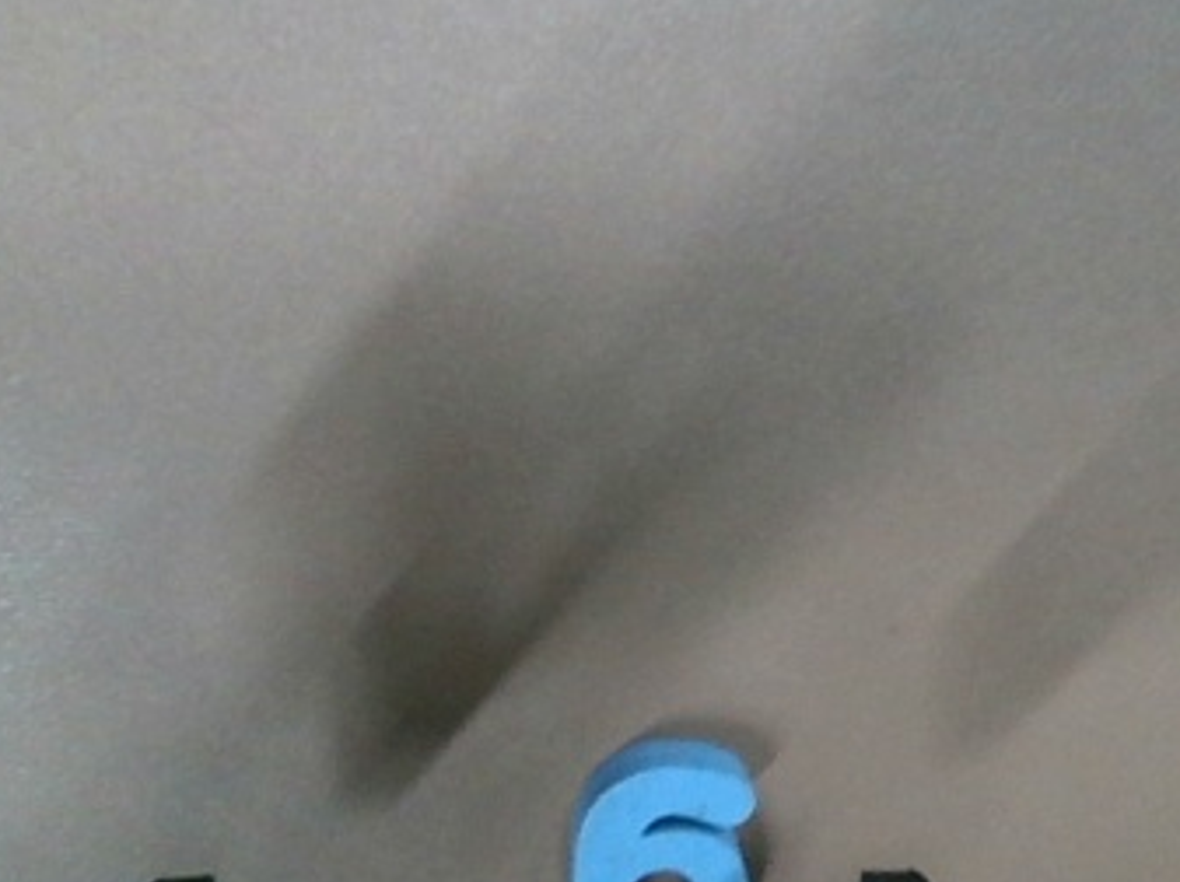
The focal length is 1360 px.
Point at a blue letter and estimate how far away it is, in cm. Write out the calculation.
Position in the image: (663, 862)
Edge pixels: (573, 860), (748, 867)
Span in the image = sqrt((748 - 573)^2 + (867 - 860)^2) = 175 px
True span ≈ 2.3 cm
Depth = focal length * true span / span in the image = 1360 * 2.3 / 175 = 17.9 cm
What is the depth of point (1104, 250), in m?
0.170
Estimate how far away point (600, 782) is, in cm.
17.8
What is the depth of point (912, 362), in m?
0.171
